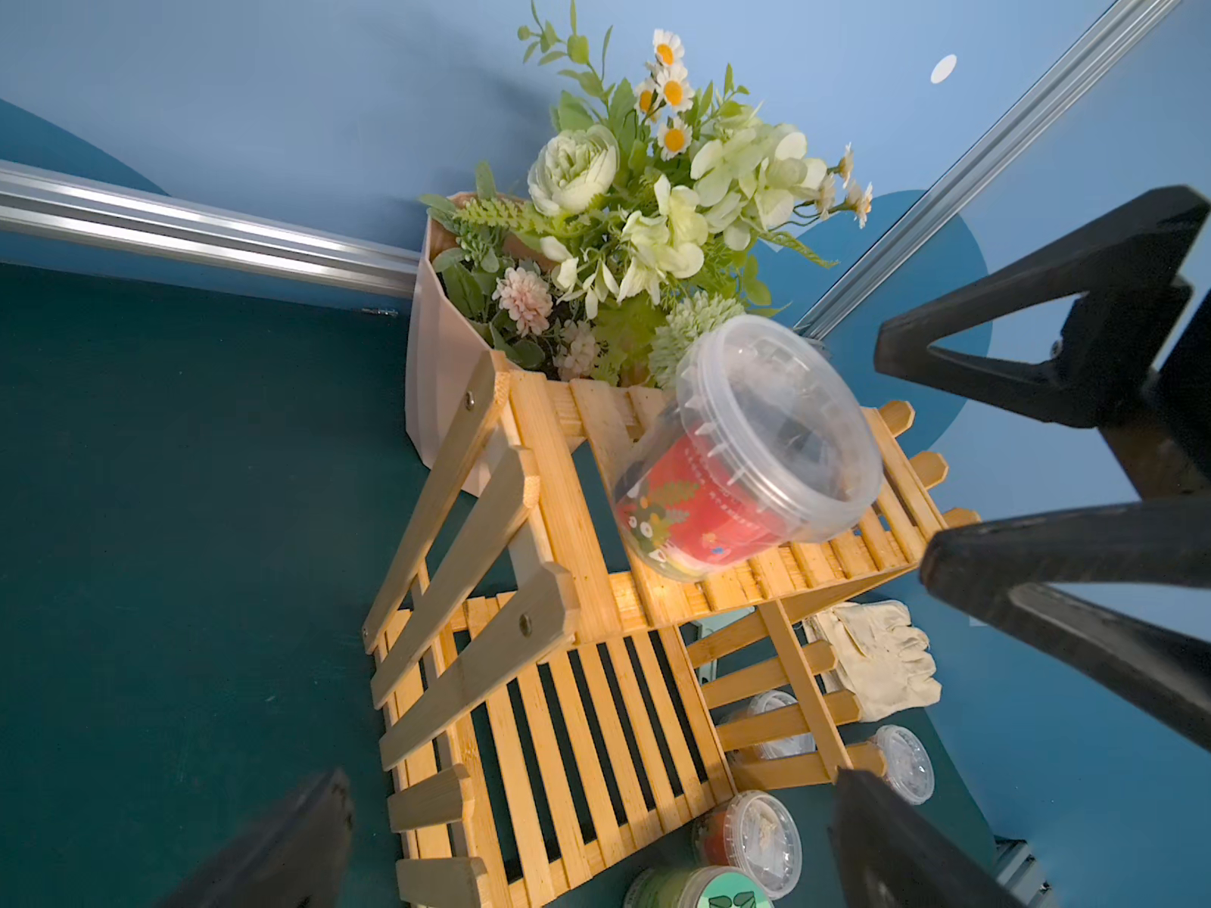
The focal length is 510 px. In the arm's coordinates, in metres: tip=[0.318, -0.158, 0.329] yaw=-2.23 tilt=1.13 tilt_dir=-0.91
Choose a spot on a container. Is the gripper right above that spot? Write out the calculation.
Container: at (753, 467)
Where the gripper would land: (355, 842)
Offset right in the image ≈ 0.034 m
Offset up in the image ≈ 0.064 m
Image right, in the arm's axes = (cos(yaw), sin(yaw)) = (cos(-2.23), sin(-2.23)) = (-0.612, -0.790)
Image up, in the arm's axes = (-sin(yaw), cos(yaw)) = (0.790, -0.612)
Move = offset right * image right + offset up * image up = 0.034 * (-0.612, -0.790) + 0.064 * (0.790, -0.612) = (0.030, -0.066) m
Goal = tip + move = (0.318, -0.158) + (0.030, -0.066) = (0.348, -0.224) m
Distance to move = sqrt(0.030^2 + (-0.066)^2) = 0.072 m
Lined up (within 0.02 m)? 0.072 >= 0.02, so no
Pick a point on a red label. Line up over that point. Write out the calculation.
Red label: at (692, 521)
Where the gripper would land: (355, 842)
Offset right in the image ≈ 0.038 m
Offset up in the image ≈ 0.067 m
Image right, in the arm's axes = (cos(yaw), sin(yaw)) = (cos(-2.23), sin(-2.23)) = (-0.612, -0.790)
Image up, in the arm's axes = (-sin(yaw), cos(yaw)) = (0.790, -0.612)
Move = offset right * image right + offset up * image up = 0.038 * (-0.612, -0.790) + 0.067 * (0.790, -0.612) = (0.030, -0.071) m
Goal = tip + move = (0.318, -0.158) + (0.030, -0.071) = (0.348, -0.229) m
Distance to move = sqrt(0.030^2 + (-0.071)^2) = 0.077 m
Lined up already (within 0.02 m)? 0.077 >= 0.02, so no
